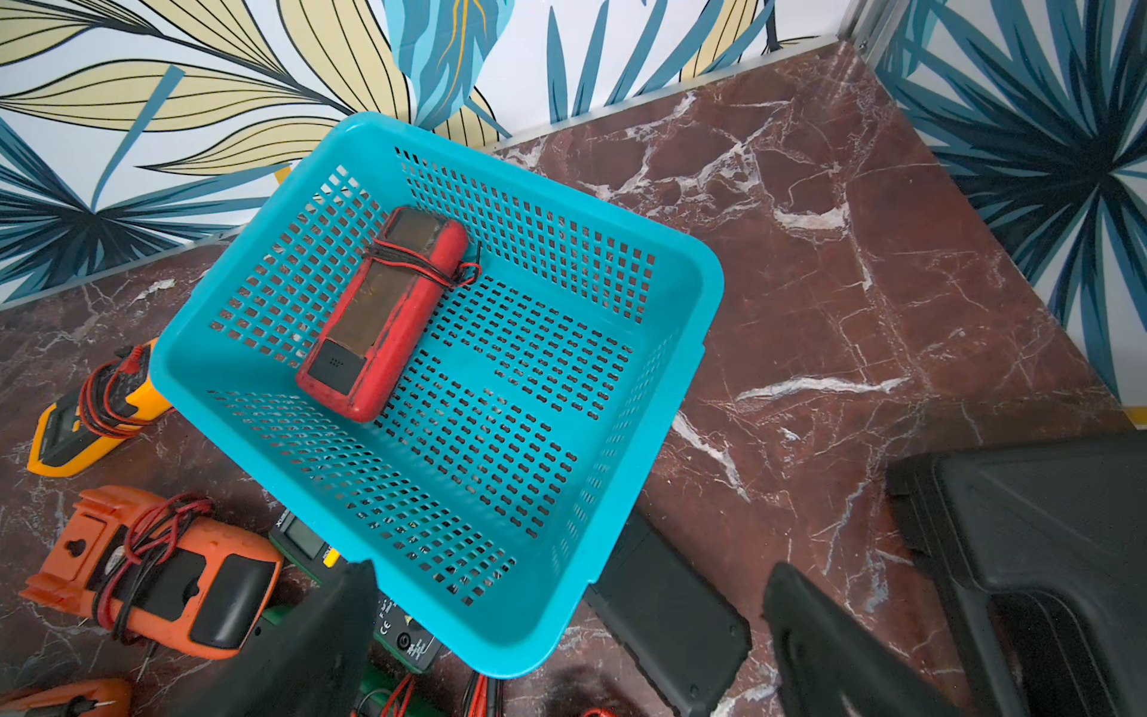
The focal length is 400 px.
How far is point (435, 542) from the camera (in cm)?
27.2
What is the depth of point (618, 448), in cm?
25.5
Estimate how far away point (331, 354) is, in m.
0.35
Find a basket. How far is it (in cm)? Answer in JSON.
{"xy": [683, 292], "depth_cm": 28.0}
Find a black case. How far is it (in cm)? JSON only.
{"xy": [1023, 560], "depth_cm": 21.9}
